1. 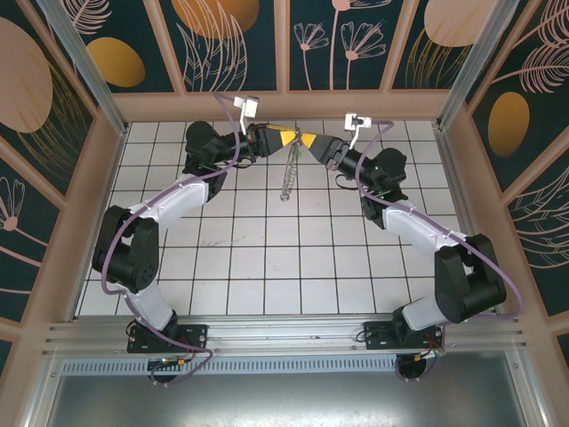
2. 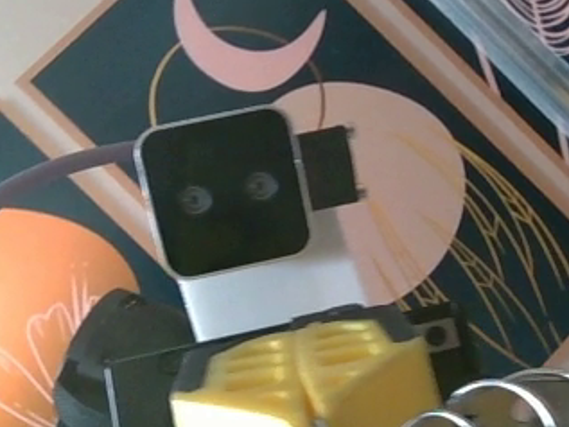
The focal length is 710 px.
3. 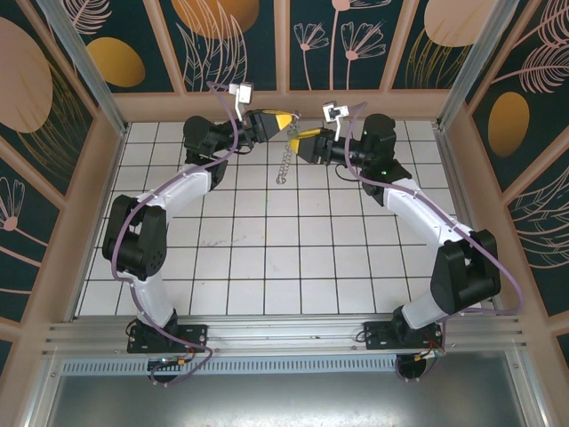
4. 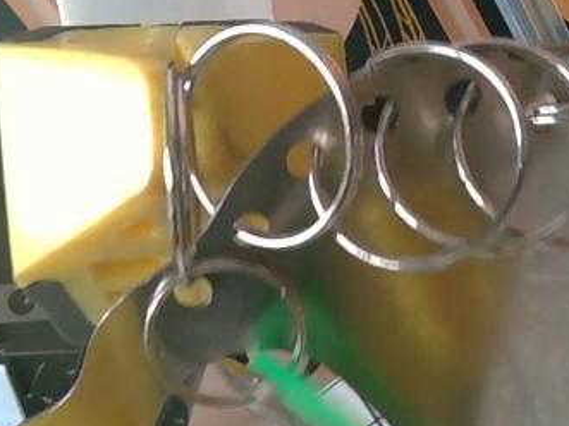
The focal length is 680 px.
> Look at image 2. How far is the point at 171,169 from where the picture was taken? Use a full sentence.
The range from the camera to the point at 171,169 is 195mm.
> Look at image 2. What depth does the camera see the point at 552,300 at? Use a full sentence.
The distance from the camera to the point at 552,300 is 767mm.
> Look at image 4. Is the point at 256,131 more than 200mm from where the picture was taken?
No
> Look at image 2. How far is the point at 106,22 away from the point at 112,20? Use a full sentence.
The distance separating the point at 106,22 and the point at 112,20 is roughly 6mm.
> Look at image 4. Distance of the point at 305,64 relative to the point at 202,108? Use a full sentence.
The direct distance between the point at 202,108 and the point at 305,64 works out to 20mm.
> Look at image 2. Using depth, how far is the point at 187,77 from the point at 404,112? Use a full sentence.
distance from the point at 187,77 to the point at 404,112 is roughly 239mm
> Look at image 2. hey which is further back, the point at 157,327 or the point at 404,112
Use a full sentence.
Measured from the camera, the farther of the point at 157,327 and the point at 404,112 is the point at 404,112.
